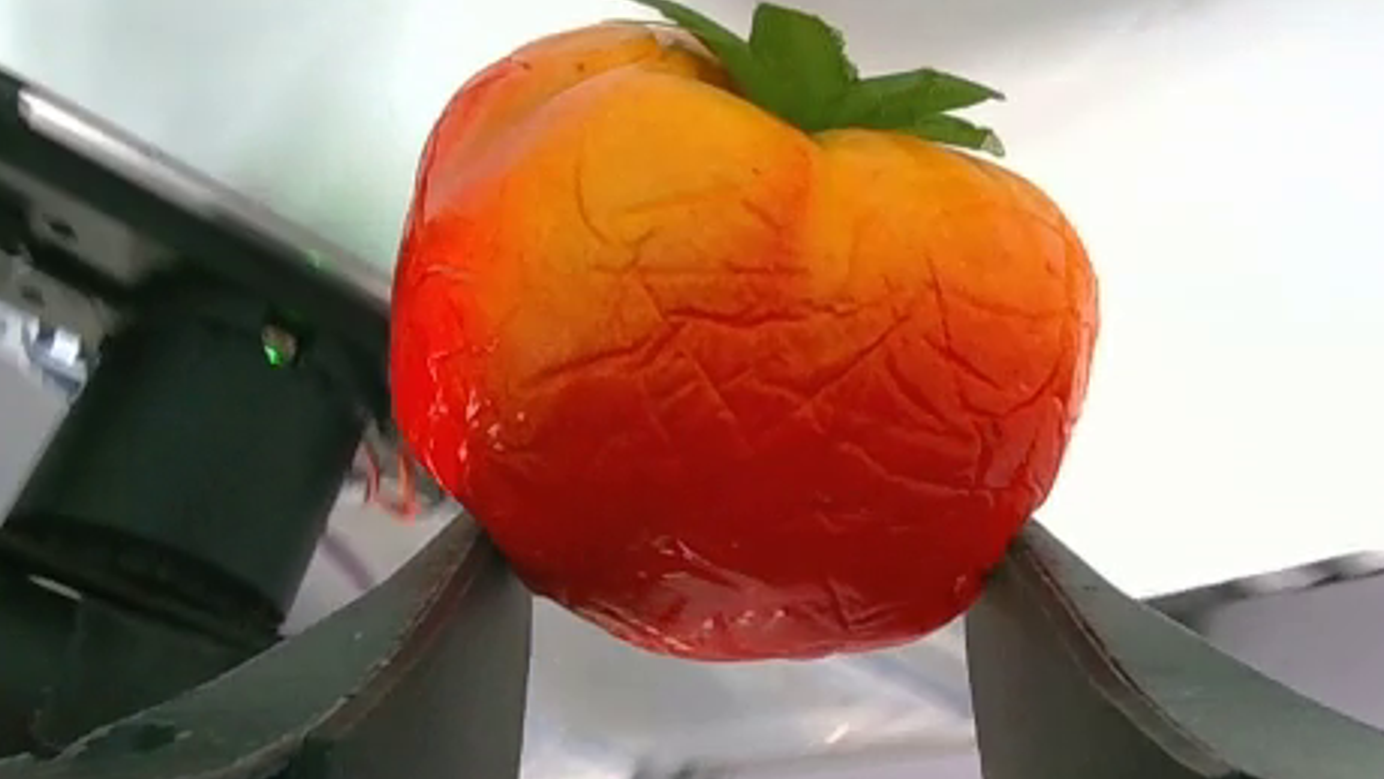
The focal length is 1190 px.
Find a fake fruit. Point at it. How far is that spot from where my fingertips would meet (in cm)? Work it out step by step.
Where the fingertips would meet: at (748, 497), depth ≈ 14.9 cm
Fake fruit: at (738, 371), depth ≈ 10.2 cm
Ahead = object depth - fingertip depth = 10.2 - 14.9 = -4.7 cm
Right of the fingertips ≈ 0.0 cm
Down from the fingertips ≈ -1.6 cm
Total distance = sqrt(ahead^2 + right^2 + down^2) = sqrt((-4.7)^2 + 0.0^2 + (-1.6)^2) = 5.0 cm
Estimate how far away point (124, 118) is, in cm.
24.0
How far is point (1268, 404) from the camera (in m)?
0.25
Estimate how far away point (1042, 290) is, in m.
0.11
